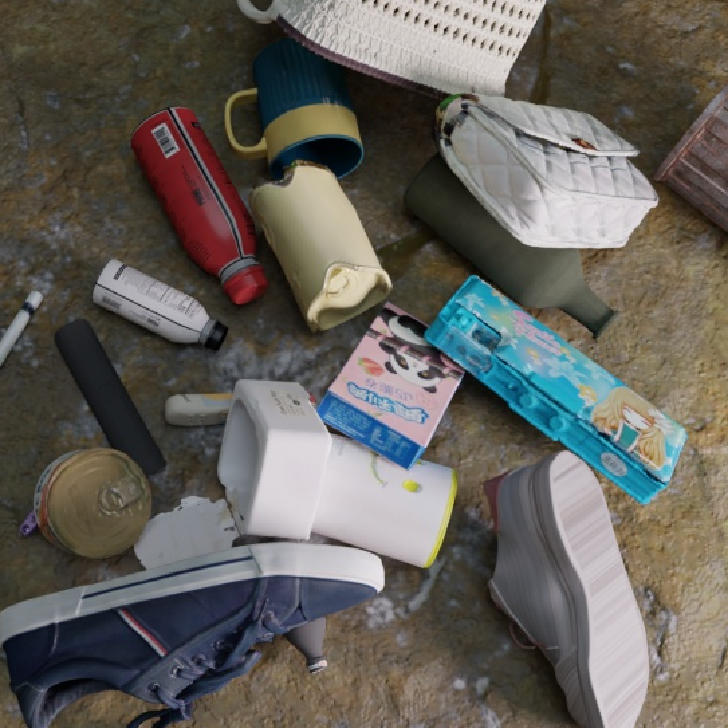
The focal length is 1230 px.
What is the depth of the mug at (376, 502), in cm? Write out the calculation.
Edge pixels: (323, 482), (450, 519)
True size ≈ 10.5 cm
Size in the image = √((450 - 323)² + (519 - 482)²) = 132 px
Depth = focal length · true size / size in the image = 1230 · 10.5 / 132 = 97.8 cm
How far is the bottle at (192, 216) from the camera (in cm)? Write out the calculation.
Edge pixels: (154, 114), (253, 301)
True size ≈ 18.1 cm
Size in the image = √((253 - 154)² + (301 - 114)²) = 212 px
Depth = focal length · true size / size in the image = 1230 · 18.1 / 212 = 105.0 cm
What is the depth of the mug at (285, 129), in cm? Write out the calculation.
Edge pixels: (282, 38), (282, 177)
True size ≈ 12.2 cm
Size in the image = 177 - 38 = 139 px
Depth = focal length · true size / size in the image = 1230 · 12.2 / 139 = 108.0 cm
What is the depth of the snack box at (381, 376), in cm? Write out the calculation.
Edge pixels: (423, 322), (351, 438)
True size ≈ 11.0 cm
Size in the image = √((423 - 351)² + (438 - 322)²) = 137 px
Depth = focal length · true size / size in the image = 1230 · 11.0 / 137 = 98.8 cm
